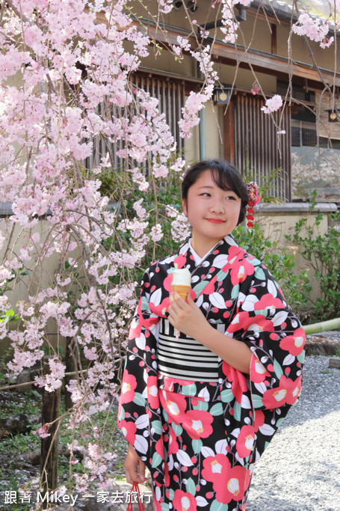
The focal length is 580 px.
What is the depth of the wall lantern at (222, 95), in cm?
739.5
